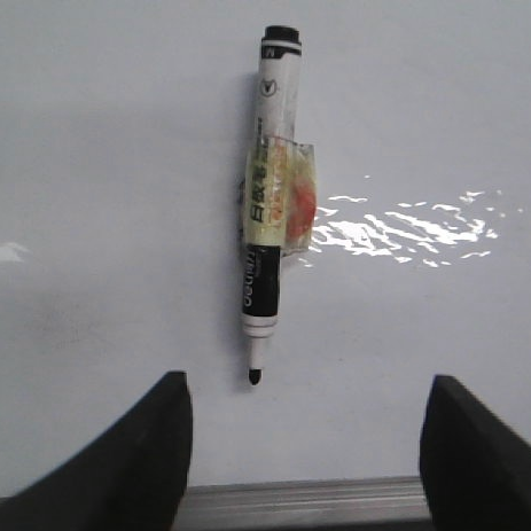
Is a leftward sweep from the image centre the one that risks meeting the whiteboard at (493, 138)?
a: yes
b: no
b
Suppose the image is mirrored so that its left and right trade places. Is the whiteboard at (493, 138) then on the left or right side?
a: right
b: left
b
